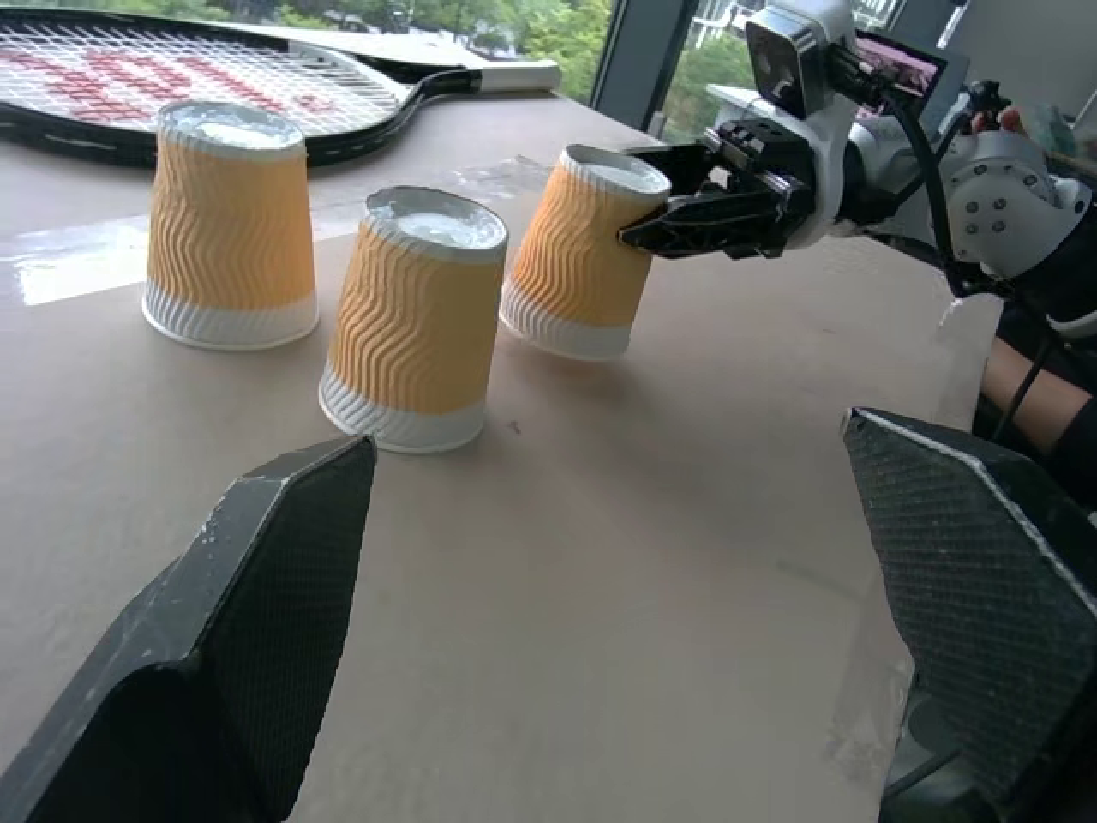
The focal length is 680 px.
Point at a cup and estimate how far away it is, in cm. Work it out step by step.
Pixel: (230, 287)
Edge pixels: (230, 105), (230, 348)
Size in pixels = 348 − 105 = 243 px
Actual size ≈ 10.0 cm
Depth = focal length × actual size / size in pixels = 680 × 10.0 / 243 = 28.0 cm
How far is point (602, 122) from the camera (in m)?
0.79
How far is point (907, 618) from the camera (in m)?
0.08
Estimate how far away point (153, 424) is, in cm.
25.1
